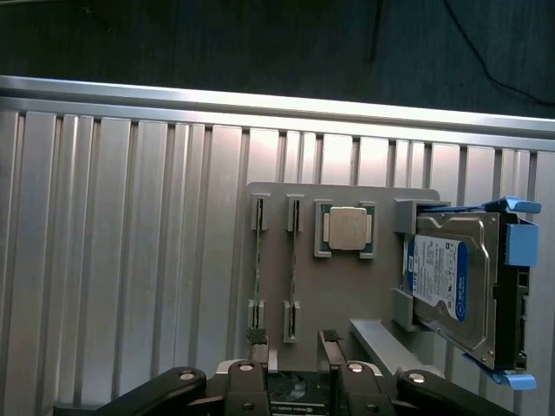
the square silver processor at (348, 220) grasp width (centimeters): 3.8
